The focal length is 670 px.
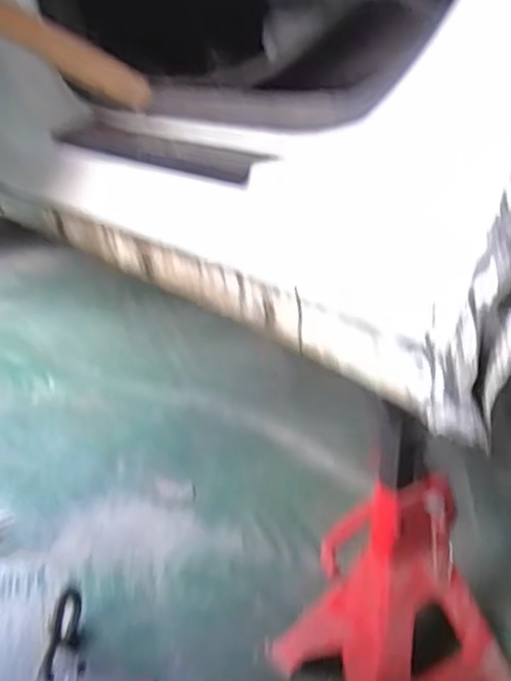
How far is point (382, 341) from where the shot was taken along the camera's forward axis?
399 mm

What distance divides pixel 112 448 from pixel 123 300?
78.9cm

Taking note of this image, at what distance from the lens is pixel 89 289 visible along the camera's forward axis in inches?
75.70

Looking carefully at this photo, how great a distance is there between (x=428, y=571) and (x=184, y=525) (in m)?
0.399

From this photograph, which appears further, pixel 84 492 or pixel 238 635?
pixel 84 492

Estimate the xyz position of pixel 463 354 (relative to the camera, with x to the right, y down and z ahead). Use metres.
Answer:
(0.090, 0.008, 0.289)

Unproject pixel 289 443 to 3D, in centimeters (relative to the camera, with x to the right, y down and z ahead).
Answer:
(6.0, 18.3, 112.9)

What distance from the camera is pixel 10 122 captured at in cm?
98.6

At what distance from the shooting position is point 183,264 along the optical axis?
62.4 cm

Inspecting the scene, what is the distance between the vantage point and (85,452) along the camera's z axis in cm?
111.8

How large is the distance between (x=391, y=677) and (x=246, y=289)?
0.370 m

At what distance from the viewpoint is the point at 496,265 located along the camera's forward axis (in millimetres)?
262

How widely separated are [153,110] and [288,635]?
0.568 meters

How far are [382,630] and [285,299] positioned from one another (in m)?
0.325

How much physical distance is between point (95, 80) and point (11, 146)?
0.261 meters

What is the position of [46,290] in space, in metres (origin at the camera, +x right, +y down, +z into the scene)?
(-0.559, -0.104, 1.961)

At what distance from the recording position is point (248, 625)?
0.709 m

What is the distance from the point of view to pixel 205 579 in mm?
795

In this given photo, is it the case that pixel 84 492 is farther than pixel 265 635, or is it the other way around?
pixel 84 492

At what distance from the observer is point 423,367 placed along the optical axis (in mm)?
380
